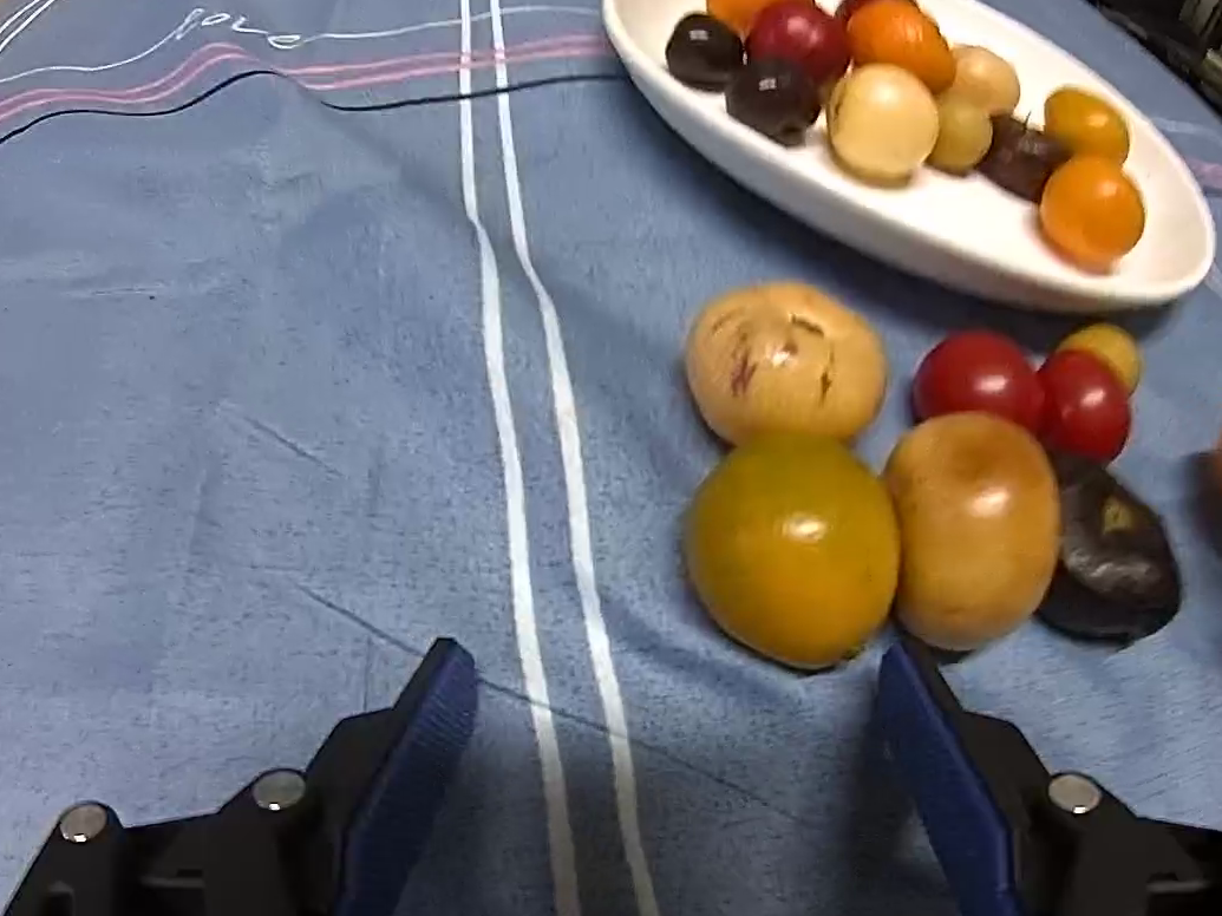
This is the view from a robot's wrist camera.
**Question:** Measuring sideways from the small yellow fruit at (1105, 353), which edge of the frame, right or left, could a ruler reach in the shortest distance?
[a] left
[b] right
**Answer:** b

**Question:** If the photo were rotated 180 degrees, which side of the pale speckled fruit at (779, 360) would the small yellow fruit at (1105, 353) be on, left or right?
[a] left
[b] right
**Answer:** a

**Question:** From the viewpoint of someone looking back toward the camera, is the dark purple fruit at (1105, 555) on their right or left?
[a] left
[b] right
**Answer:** a

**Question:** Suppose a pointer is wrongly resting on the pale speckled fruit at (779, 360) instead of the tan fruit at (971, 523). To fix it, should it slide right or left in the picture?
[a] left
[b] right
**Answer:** b

